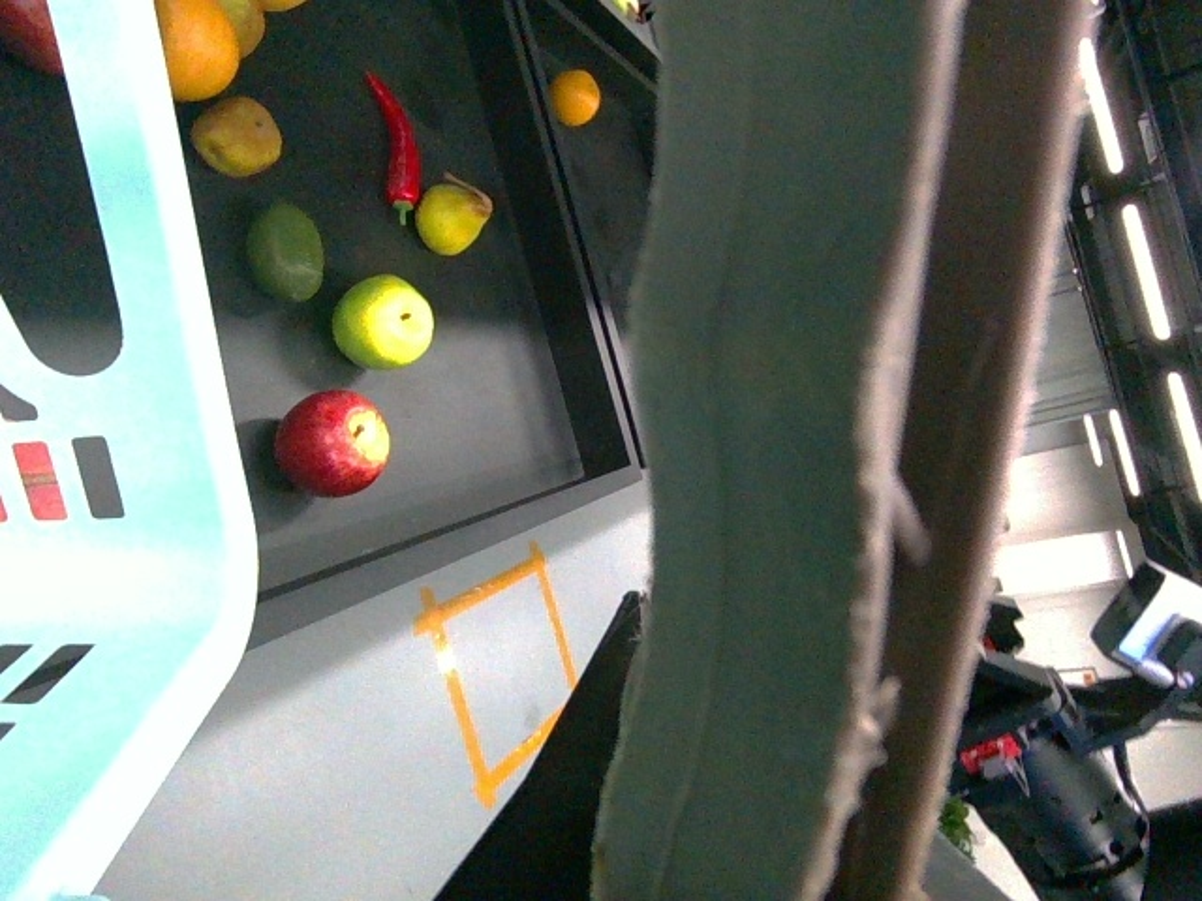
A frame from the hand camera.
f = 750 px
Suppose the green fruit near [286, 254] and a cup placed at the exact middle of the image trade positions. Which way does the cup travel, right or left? left
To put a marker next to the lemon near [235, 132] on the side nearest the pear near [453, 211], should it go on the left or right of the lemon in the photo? right
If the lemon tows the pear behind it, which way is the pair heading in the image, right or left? left
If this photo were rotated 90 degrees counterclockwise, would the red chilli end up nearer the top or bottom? bottom
